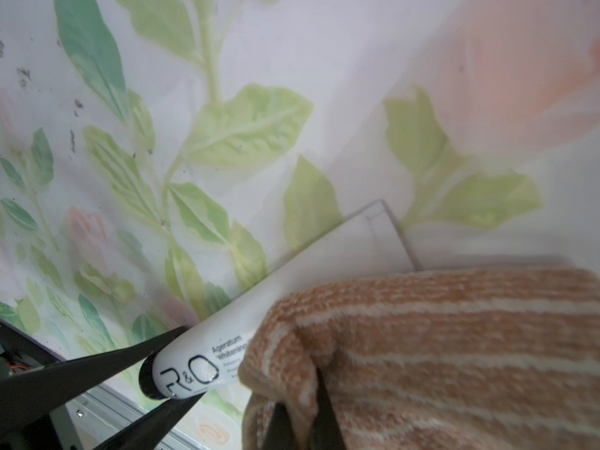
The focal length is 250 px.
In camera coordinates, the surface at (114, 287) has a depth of 17.7 cm.
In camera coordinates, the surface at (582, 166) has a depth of 6.7 cm.
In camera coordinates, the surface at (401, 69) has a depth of 7.5 cm.
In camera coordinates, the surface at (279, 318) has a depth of 9.1 cm.
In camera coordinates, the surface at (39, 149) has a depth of 15.2 cm.
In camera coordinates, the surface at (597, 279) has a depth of 7.3 cm.
